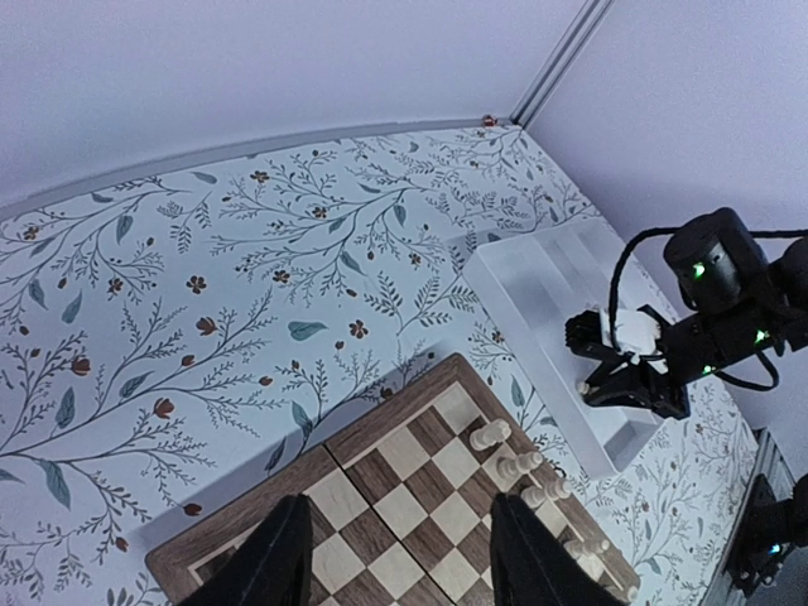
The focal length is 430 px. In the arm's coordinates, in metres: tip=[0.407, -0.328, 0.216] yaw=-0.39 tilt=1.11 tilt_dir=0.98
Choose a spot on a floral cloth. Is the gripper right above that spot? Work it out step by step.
Floral cloth: at (206, 318)
Where the gripper would land: (286, 542)
Gap right in the picture ≈ -0.082 m
Gap up in the picture ≈ 0.159 m
Picture right, in the arm's axes = (cos(yaw), sin(yaw)) = (cos(-0.39), sin(-0.39)) = (0.925, -0.380)
Picture up, in the arm's axes = (-sin(yaw), cos(yaw)) = (0.380, 0.925)
Move = gap right * picture right + gap up * picture up = -0.082 * (0.925, -0.380) + 0.159 * (0.380, 0.925) = (-0.015, 0.178) m
Target = tip + move = (0.407, -0.328) + (-0.015, 0.178) = (0.392, -0.150) m
Distance to move = sqrt((-0.015)^2 + 0.178^2) = 0.179 m
Lined up (within 0.02 m)? 0.179 >= 0.02, so no
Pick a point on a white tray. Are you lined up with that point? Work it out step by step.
White tray: at (534, 280)
Where the gripper would land: (286, 542)
Gap right in the picture ≈ 0.245 m
Gap up in the picture ≈ 0.283 m
Picture right, in the arm's axes = (cos(yaw), sin(yaw)) = (cos(-0.39), sin(-0.39)) = (0.925, -0.380)
Picture up, in the arm's axes = (-sin(yaw), cos(yaw)) = (0.380, 0.925)
Move = gap right * picture right + gap up * picture up = 0.245 * (0.925, -0.380) + 0.283 * (0.380, 0.925) = (0.334, 0.169) m
Target = tip + move = (0.407, -0.328) + (0.334, 0.169) = (0.741, -0.159) m
Distance to move = sqrt(0.334^2 + 0.169^2) = 0.374 m
Lined up (within 0.02 m)? 0.374 >= 0.02, so no
